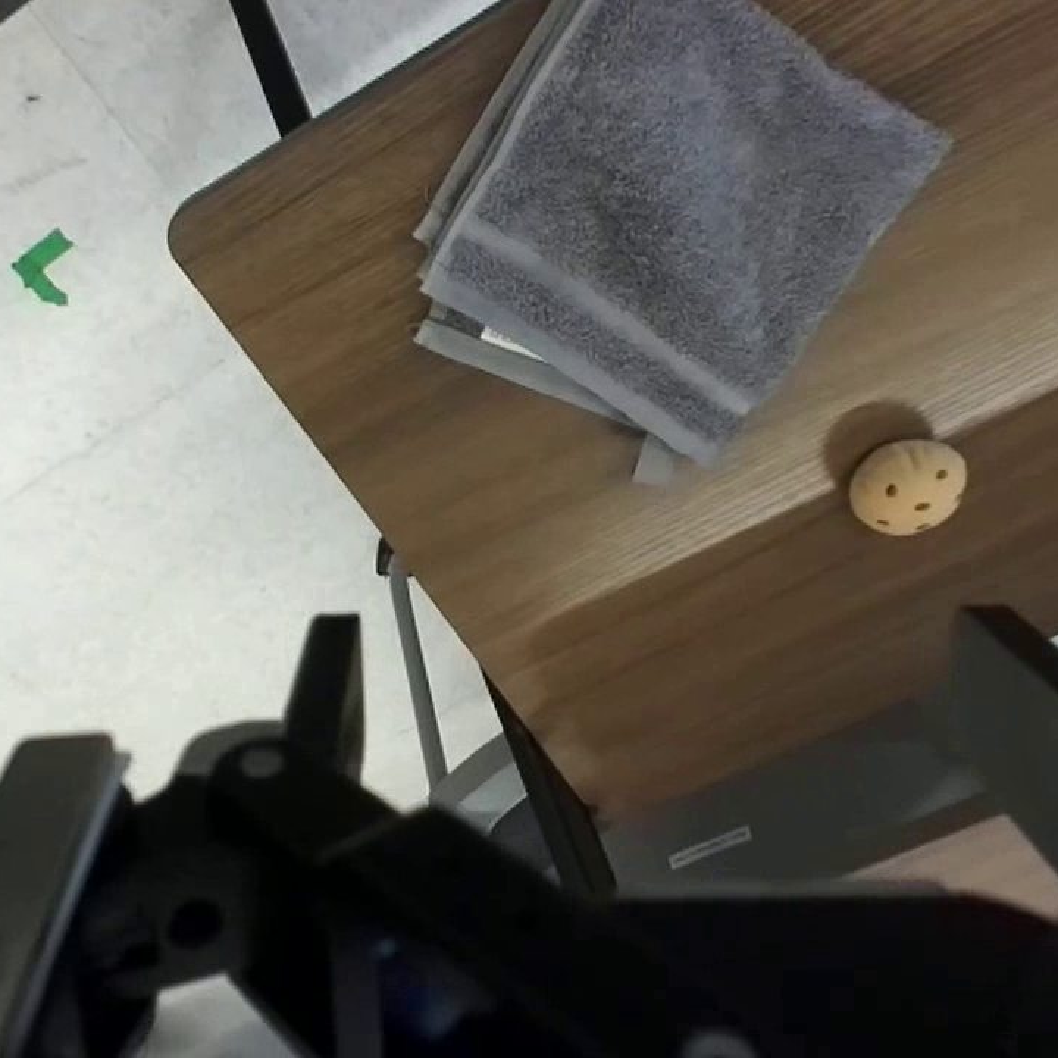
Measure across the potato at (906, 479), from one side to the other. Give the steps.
True size ≈ 5.0 cm
Edge pixels: (903, 439), (912, 536)
Size in pixels = √((912 − 903)² + (536 − 439)²) = 97 px
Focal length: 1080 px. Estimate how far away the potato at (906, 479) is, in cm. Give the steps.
Depth = focal length × true size ÷ size in pixels = 1080 × 5.0 ÷ 97 = 55.7 cm
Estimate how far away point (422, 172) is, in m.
0.461
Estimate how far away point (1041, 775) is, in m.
0.131
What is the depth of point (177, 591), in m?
1.500
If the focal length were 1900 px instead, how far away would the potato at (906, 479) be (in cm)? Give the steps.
Depth = focal length × true size ÷ size in pixels = 1900 × 5.0 ÷ 97 = 97.9 cm
